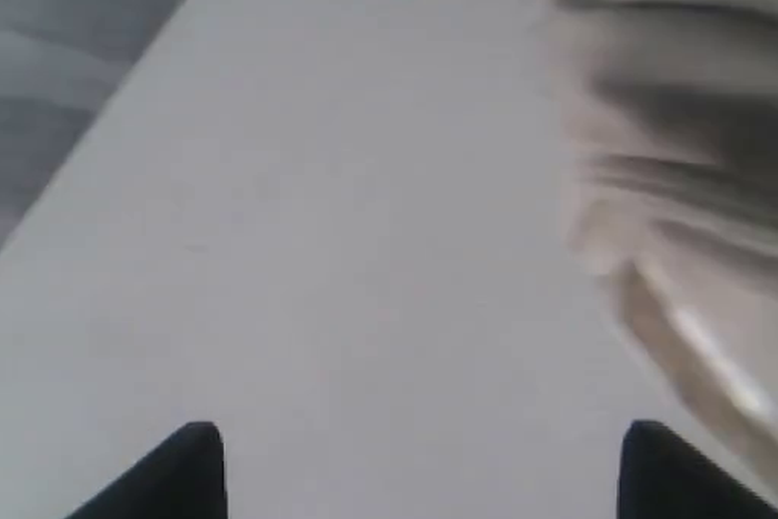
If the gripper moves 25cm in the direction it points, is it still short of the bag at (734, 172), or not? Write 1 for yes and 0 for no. 0
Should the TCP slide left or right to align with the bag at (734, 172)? right
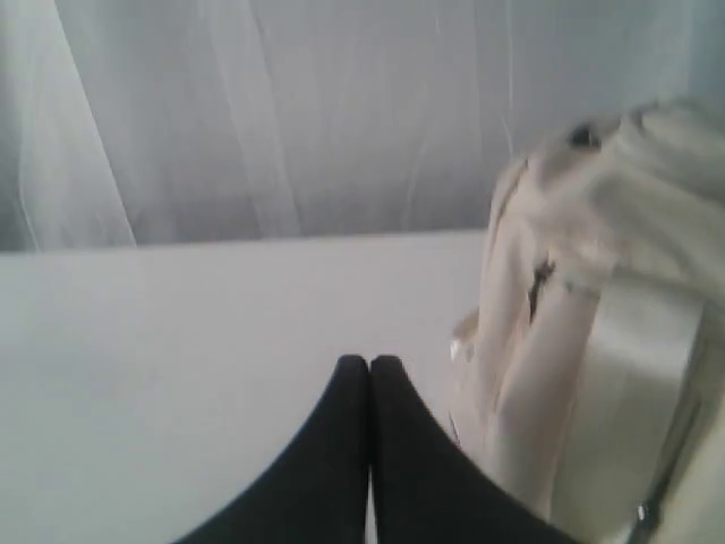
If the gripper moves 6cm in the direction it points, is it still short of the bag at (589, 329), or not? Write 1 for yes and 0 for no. 1
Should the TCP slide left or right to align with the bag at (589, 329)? right
